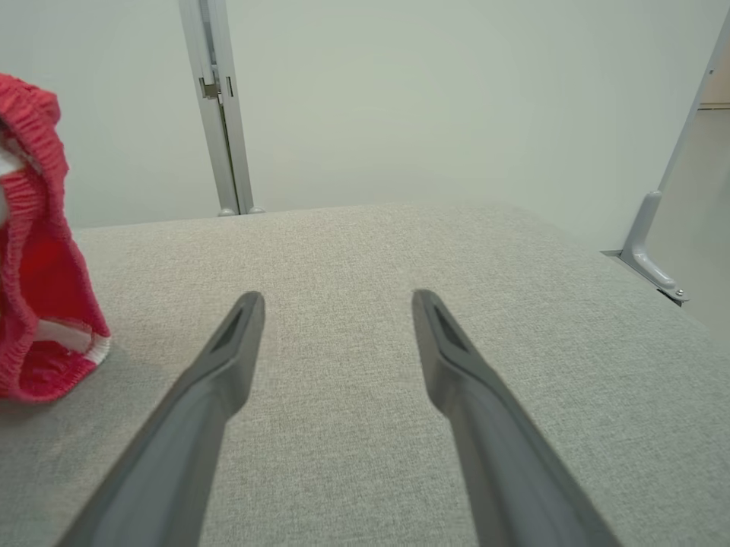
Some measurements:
Depth reading at the point at (110, 22)?
A) 23.4 inches
B) 11.1 inches
Answer: A
please estimate depth for the point at (325, 310)
A) 20.0 inches
B) 12.0 inches
Answer: B
Length of the straight line joining the point at (269, 381) and the point at (548, 295)?
A) 9.8 inches
B) 5.4 inches
C) 17.6 inches
Answer: A
How much distance separates the camera from the point at (615, 469)?
A) 5.0 inches
B) 8.4 inches
Answer: B
How far away from the viewer does the point at (11, 412) sit?
A) 5.5 inches
B) 8.2 inches
Answer: B
